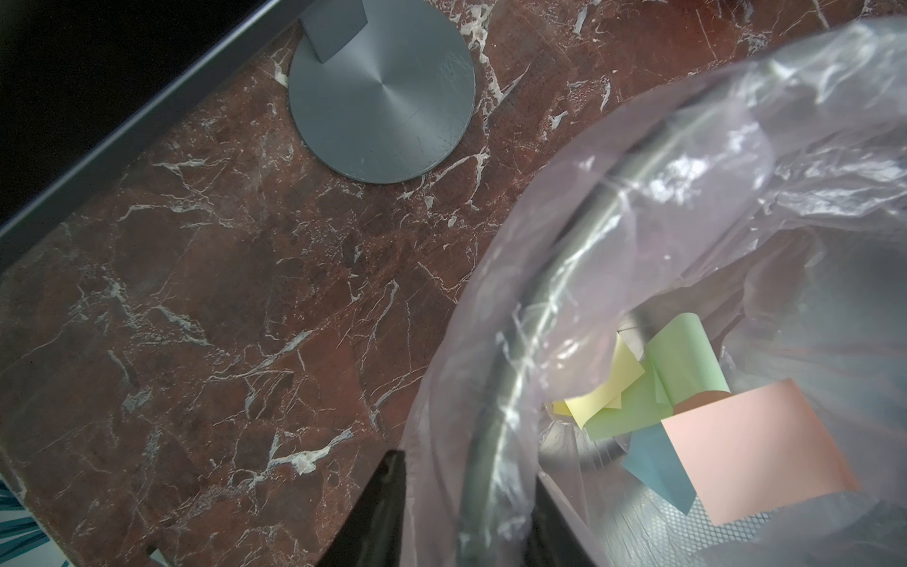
1. Based on this photo, what's the distance between the pink sticky note @ <760, 455> and the green note @ <678, 351> (cm)?
It comes to 6.5 centimetres.
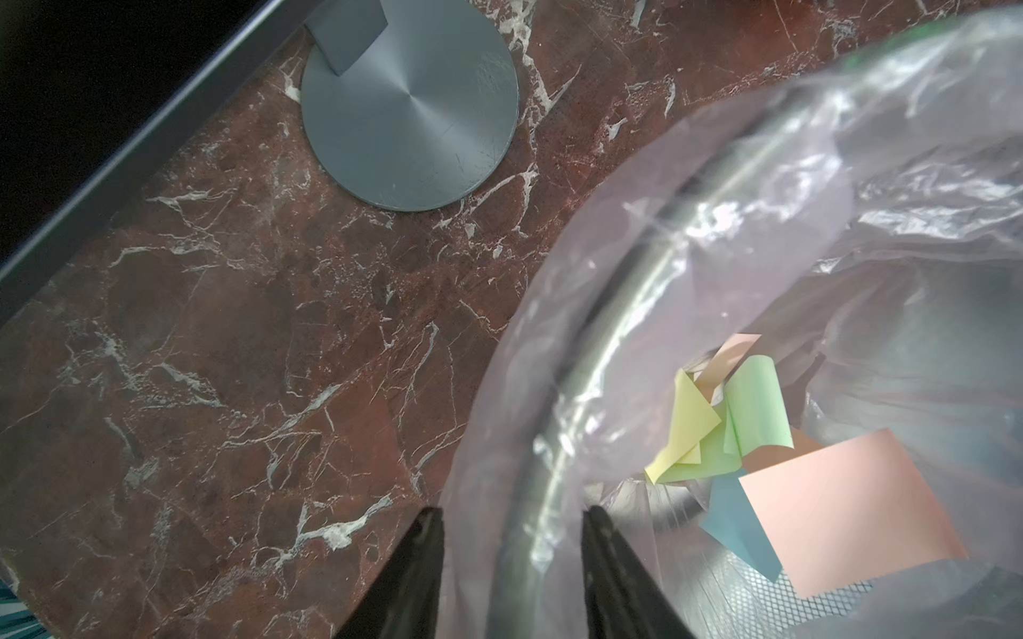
2. Based on this photo, what's the distance between the pink sticky note @ <850, 513> and the green note @ <754, 400> (cm)?
It comes to 6.4 centimetres.
